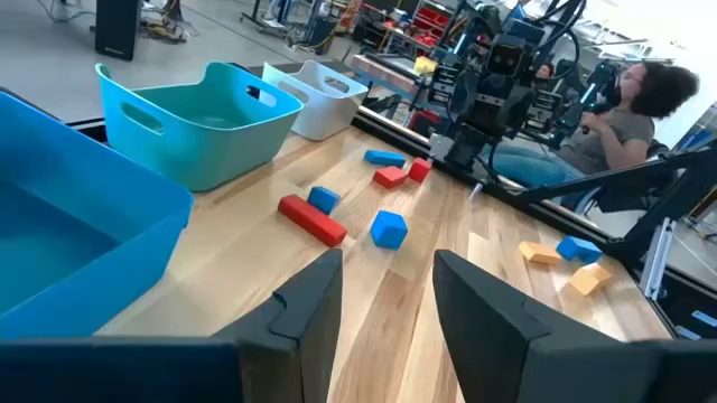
[INFO] TCP lateral offset to the red bar near 303,213: 3 in to the left.
[INFO] measured fingertip distance to the small blue cube near 389,230: 11 in.
[INFO] the red bar near 303,213 observed depth: 15 in.
